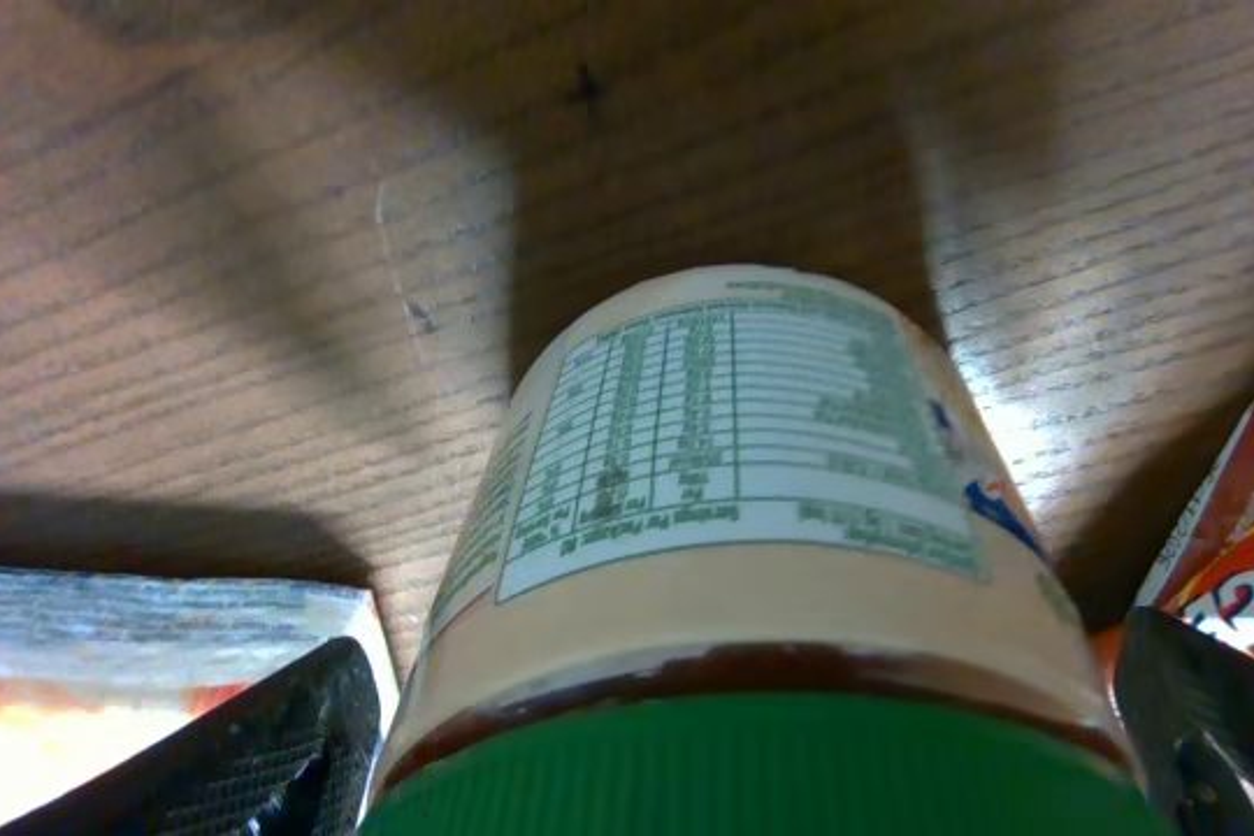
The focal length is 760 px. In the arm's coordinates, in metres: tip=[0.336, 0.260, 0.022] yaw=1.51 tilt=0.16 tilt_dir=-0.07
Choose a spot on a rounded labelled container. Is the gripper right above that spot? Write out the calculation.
Rounded labelled container: at (753, 646)
Where the gripper would land: (730, 517)
Offset right in the picture ≈ 0.003 m
Offset up in the picture ≈ 0.040 m (as if seen from straight overhead; perspective puts the point's pixel below the landing spot)
Picture right, in the arm's axes = (cos(yaw), sin(yaw)) = (cos(1.51), sin(1.51)) = (0.061, 0.998)
Picture up, in the arm's axes = (-sin(yaw), cos(yaw)) = (-0.998, 0.061)
Move = offset right × picture right + offset up × picture up = 0.003 × (0.061, 0.998) + 0.040 × (-0.998, 0.061) = (-0.040, 0.005) m
Target = tip + move = (0.336, 0.260) + (-0.040, 0.005) = (0.296, 0.265) m
Distance to move = √((-0.040)² + 0.005²) = 0.040 m
Lined up (within 0.02 m)? 0.040 ≥ 0.02, so no
